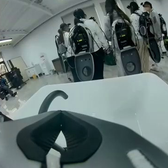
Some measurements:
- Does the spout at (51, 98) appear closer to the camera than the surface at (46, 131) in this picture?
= No
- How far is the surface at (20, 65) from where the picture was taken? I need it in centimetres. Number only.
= 309.8
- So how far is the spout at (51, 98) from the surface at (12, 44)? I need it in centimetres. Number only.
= 562.6
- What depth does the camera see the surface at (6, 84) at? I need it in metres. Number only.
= 2.004
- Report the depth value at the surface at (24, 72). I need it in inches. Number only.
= 131.6
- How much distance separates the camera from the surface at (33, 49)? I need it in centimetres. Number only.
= 288.5
